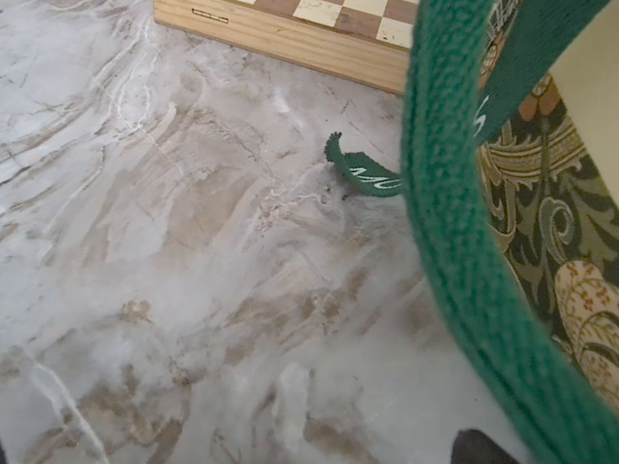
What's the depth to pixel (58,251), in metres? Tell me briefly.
Pixel (58,251) is at a depth of 0.183 m.
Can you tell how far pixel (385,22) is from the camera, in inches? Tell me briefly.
Measured from the camera, pixel (385,22) is 10.6 in away.
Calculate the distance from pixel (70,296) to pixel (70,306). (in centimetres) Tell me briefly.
The distance of pixel (70,296) from pixel (70,306) is about 0.5 cm.
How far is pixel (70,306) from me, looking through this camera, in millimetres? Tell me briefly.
The z-distance from the camera to pixel (70,306) is 171 mm.
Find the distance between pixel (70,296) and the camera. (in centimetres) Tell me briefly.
From where the picture was taken, pixel (70,296) is about 17.4 cm away.
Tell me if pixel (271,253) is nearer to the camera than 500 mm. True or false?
true
